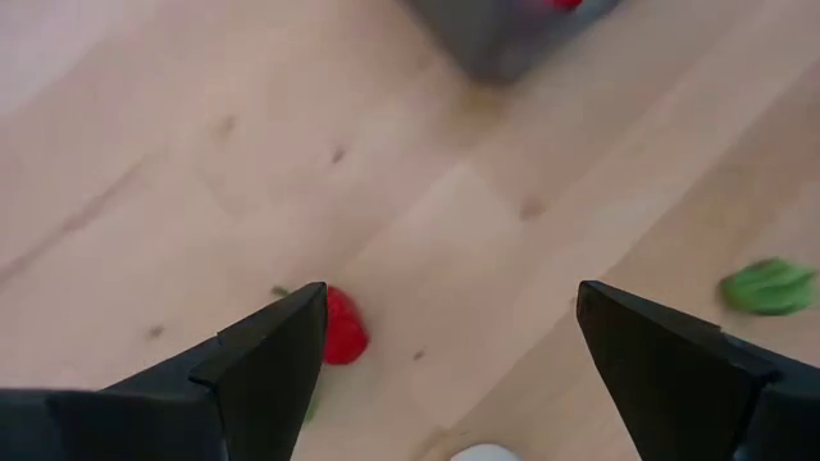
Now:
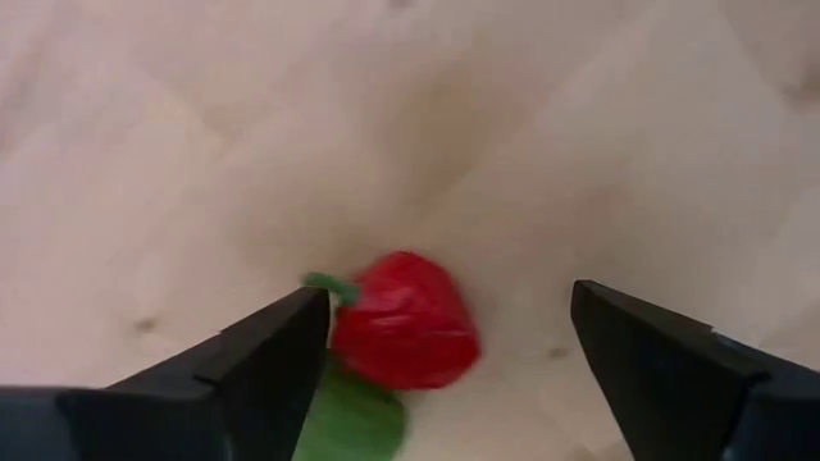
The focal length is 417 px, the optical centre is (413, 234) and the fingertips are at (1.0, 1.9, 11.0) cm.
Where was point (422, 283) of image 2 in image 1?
[340, 301]
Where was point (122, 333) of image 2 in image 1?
[137, 338]
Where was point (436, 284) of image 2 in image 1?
[346, 304]
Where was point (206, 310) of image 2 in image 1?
[200, 321]
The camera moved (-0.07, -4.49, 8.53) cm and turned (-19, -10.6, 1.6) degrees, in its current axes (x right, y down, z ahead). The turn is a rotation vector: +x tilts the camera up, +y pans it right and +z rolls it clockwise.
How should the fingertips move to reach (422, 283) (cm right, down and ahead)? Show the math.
In image 1: (340, 301)
Lens distortion: small
Corrected for the turn = (340, 301) rotated by (19, 10.6, -1.6) degrees = (418, 162)
Shift in y = 162 - 283 = -121 px
Pixels from centre = 162 - 234 = -72 px
Depth = (focal length · move down - pixels from centre · move ahead) / shift = (417 · (-4.49) - (-72) · 8.53) / (-121) = (-1872.33 - (-614.16)) / (-121) = -1258.17 / (-121) = 10.4 cm
Right of the camera = (x - centre x) · depth / focal length = (422 - 413) · 10.4 / 417 = 0.2 cm
Down from the camera = (y - centre y) · depth / focal length = (283 - 234) · 10.4 / 417 = 1.2 cm
Offset = (right, down, depth) - fingertips = (0.2, 1.2, 10.4) - (1.0, 1.9, 11.0) = (-0.8, -0.7, -0.6) cm
Between the fingers? yes
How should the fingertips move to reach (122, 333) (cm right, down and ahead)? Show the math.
In image 1: (137, 338)
Lens distortion: small
Corrected for the turn = (137, 338) rotated by (19, 10.6, -1.6) degrees = (243, 200)
Shift in y = 200 - 333 = -133 px
Pixels from centre = 200 - 234 = -34 px
Depth = (focal length · move down - pixels from centre · move ahead) / shift = (417 · (-4.49) - (-34) · 8.53) / (-133) = (-1872.33 - (-290.02)) / (-133) = -1582.31 / (-133) = 11.9 cm
Right of the camera = (x - centre x) · depth / focal length = (122 - 413) · 11.9 / 417 = -8.3 cm
Down from the camera = (y - centre y) · depth / focal length = (333 - 234) · 11.9 / 417 = 2.8 cm
Offset = (right, down, depth) - fingertips = (-8.3, 2.8, 11.9) - (1.0, 1.9, 11.0) = (-9.3, 0.9, 0.9) cm
Between the fingers? no
